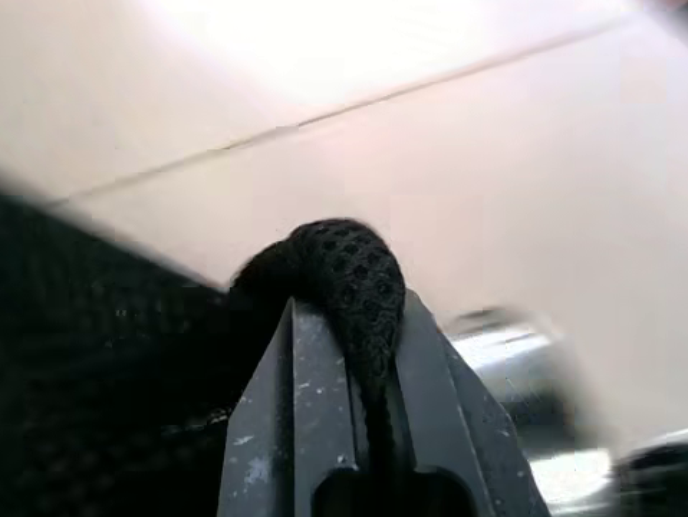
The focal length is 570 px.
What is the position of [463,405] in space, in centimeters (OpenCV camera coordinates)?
(1.3, 1.6, 6.1)

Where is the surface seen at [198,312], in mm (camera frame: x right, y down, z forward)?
(-27, 10, 103)

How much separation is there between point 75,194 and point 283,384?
0.498 feet

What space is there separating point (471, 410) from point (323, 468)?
1.8 cm

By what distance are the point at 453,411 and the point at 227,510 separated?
25mm

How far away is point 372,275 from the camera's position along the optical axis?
71 millimetres

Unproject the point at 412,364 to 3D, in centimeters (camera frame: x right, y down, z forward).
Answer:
(0.8, 1.2, 6.4)

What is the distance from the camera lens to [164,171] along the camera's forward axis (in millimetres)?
201

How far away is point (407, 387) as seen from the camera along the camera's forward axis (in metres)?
0.061

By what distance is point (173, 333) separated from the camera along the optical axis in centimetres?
10.2

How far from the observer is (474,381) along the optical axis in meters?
0.065

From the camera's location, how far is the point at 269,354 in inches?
2.59

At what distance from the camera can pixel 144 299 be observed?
108mm

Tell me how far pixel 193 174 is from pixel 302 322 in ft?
0.491

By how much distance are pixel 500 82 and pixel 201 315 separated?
247 millimetres

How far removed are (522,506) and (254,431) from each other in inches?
1.04

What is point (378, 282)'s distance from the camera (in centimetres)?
7.1

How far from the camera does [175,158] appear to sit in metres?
0.206
